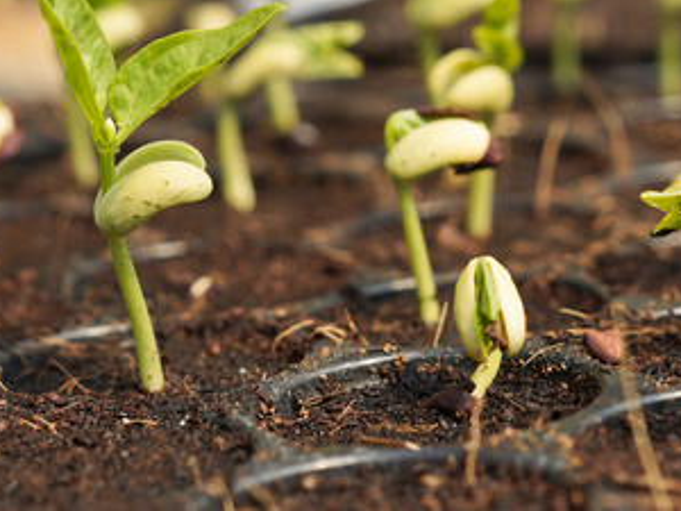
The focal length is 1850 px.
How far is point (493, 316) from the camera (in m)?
0.266
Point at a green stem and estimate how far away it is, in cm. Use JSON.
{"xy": [137, 316], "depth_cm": 28.5}
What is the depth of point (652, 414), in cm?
26.9
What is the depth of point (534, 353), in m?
0.292
